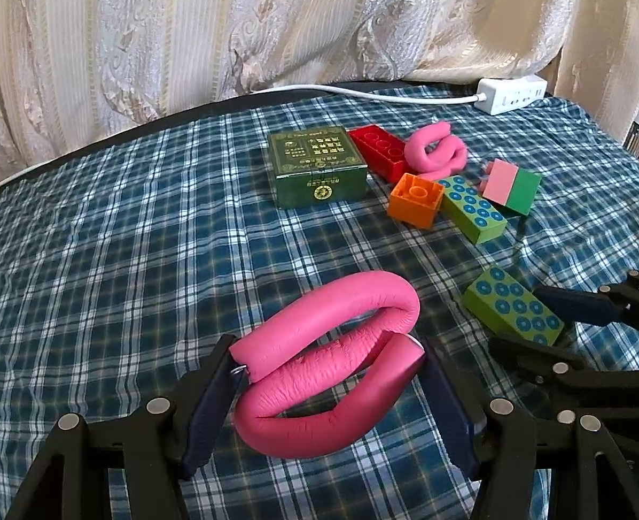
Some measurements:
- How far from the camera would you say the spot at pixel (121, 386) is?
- 14.9 centimetres.
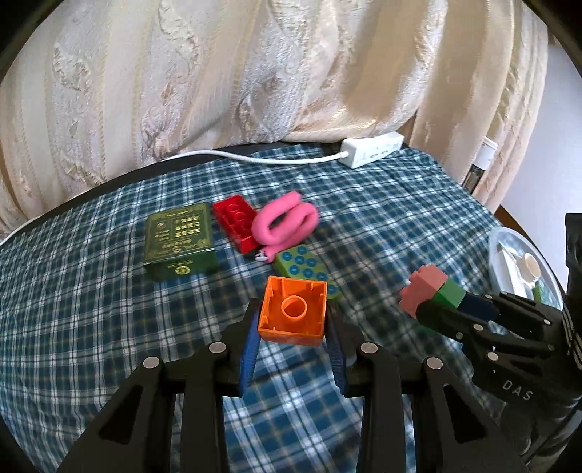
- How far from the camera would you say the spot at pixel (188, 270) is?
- 18.1 centimetres.
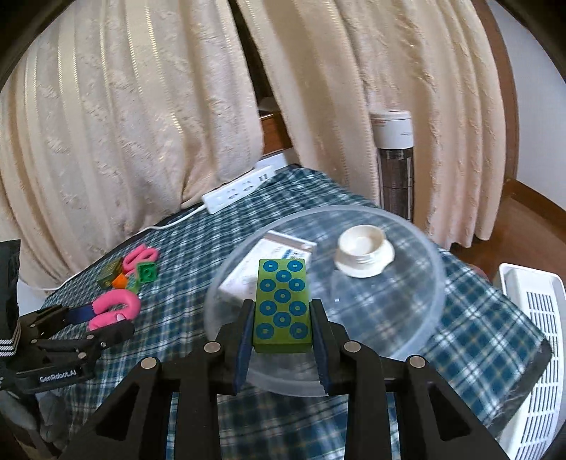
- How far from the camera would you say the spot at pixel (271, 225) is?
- 27.8 centimetres.
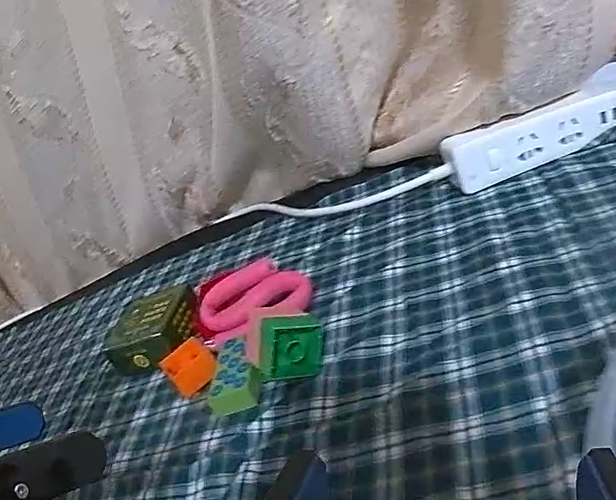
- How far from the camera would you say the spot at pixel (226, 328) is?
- 36.3 centimetres.
